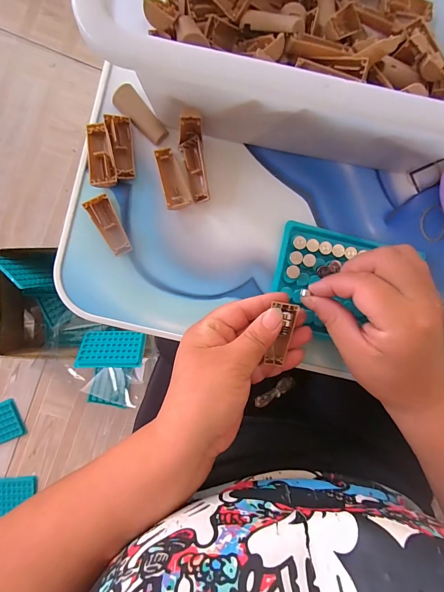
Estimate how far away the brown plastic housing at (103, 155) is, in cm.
25.9
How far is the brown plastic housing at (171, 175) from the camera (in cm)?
26.7
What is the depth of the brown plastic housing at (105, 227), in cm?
26.0
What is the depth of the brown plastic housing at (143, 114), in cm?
25.9
